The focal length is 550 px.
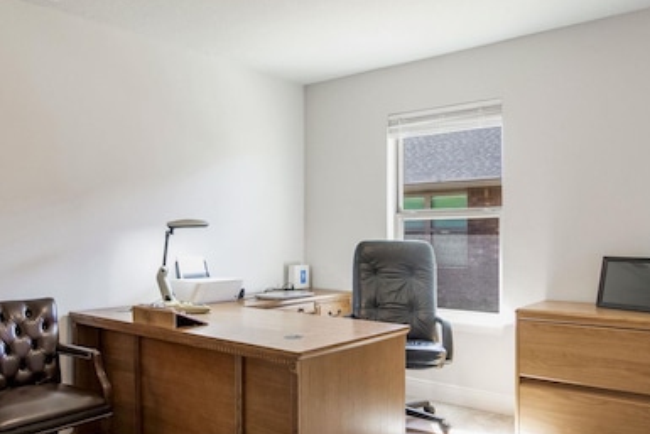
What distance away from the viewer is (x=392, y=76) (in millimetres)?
4257

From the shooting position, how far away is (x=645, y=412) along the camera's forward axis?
2704 mm

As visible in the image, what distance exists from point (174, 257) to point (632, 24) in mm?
3118

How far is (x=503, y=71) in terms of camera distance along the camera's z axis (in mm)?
3711

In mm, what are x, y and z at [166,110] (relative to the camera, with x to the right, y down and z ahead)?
(-1061, -705, 3692)

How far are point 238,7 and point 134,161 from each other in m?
1.15

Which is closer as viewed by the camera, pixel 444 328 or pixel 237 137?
pixel 444 328

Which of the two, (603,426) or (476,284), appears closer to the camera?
(603,426)

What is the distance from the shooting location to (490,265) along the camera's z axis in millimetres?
3863

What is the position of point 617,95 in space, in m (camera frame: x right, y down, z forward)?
(1.70, -0.70, 3.29)

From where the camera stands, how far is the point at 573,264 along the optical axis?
3.40 metres

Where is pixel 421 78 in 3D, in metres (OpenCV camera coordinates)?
(0.70, -1.00, 4.10)

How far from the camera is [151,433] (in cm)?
282

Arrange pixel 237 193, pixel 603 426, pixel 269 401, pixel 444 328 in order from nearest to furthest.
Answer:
pixel 269 401, pixel 603 426, pixel 444 328, pixel 237 193

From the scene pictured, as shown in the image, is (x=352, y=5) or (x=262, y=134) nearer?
(x=352, y=5)

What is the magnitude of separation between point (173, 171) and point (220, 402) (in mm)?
1791

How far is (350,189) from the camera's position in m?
4.46

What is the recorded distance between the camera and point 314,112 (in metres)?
4.73

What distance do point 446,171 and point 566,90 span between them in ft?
3.19

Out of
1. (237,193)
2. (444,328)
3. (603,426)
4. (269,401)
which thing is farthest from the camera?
(237,193)

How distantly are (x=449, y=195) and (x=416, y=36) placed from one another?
1141mm

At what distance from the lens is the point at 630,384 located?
2751mm

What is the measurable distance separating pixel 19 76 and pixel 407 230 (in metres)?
2.78
